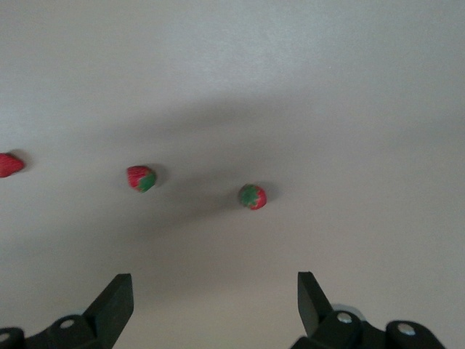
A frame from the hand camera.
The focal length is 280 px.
Gripper-to-strawberry at [10, 163] alignment offset, please. A rough figure will do. Use a full sentence. Answer: Pointing the fingers straight at the strawberry at [10, 163] calls for a shift of 268 mm left and 52 mm up.
Looking down the gripper's axis, how far ahead of the tips is the strawberry at [10, 163]? A rough figure will do. Use a full sentence. Answer: The along-axis distance from the fingertips to the strawberry at [10, 163] works out to 195 mm.
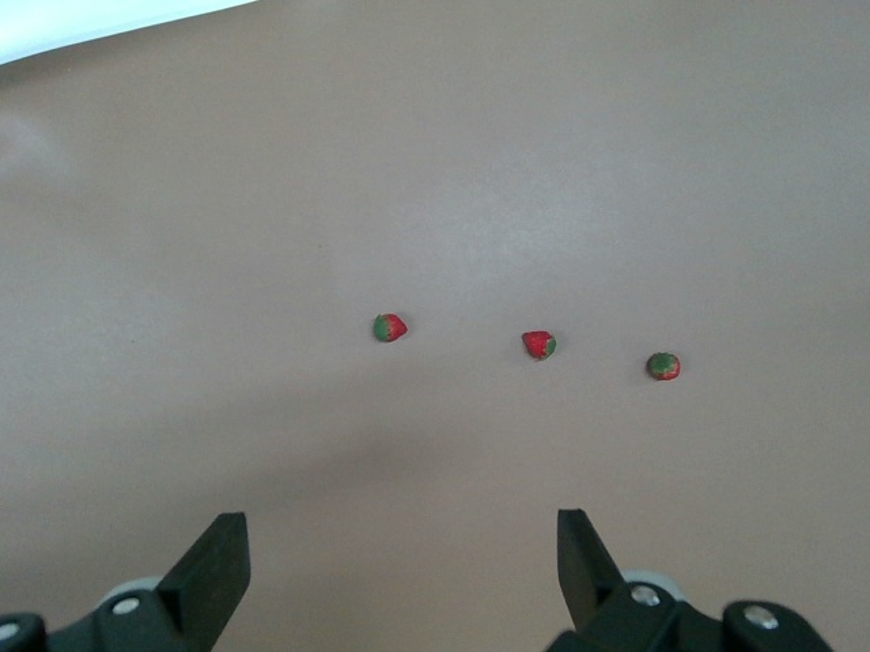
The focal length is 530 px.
Gripper-to-strawberry at [390, 326] alignment offset, please. A rough figure will do. Use a full sentence. Answer: Pointing the fingers straight at the strawberry at [390, 326] calls for a shift of 39 mm left and 11 mm up.
Looking down the gripper's axis, how far ahead of the tips is the strawberry at [390, 326]? A rough figure will do. Use a full sentence. Answer: The along-axis distance from the fingertips to the strawberry at [390, 326] works out to 438 mm.
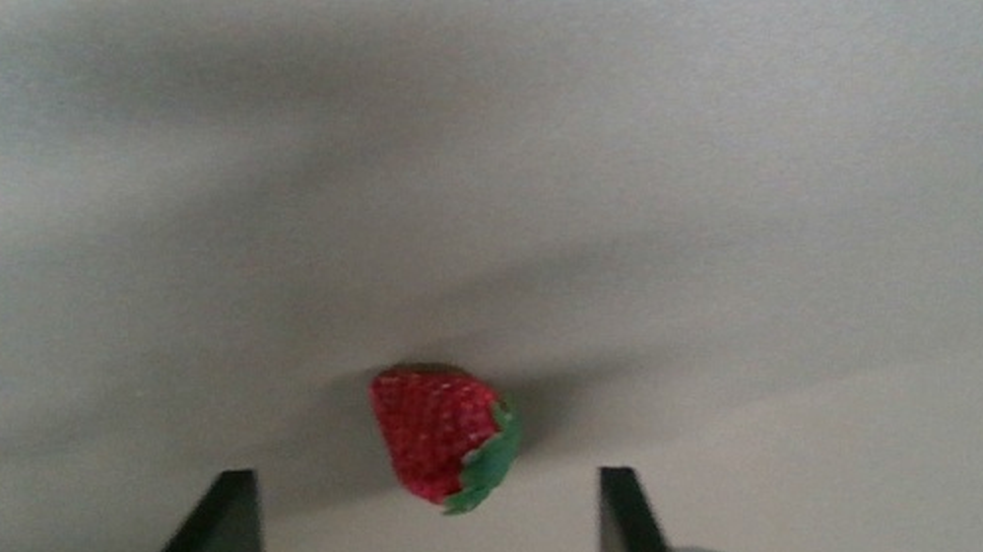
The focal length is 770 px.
Gripper-to-strawberry at [450, 434] alignment offset, please. A rough figure will do. Use a full sentence. Answer: Pointing the fingers straight at the strawberry at [450, 434] calls for a shift of 4 mm right and 12 mm up.
Looking down the gripper's axis, how far ahead of the tips is the strawberry at [450, 434]? A rough figure will do. Use a full sentence. Answer: The along-axis distance from the fingertips to the strawberry at [450, 434] works out to 7 mm.
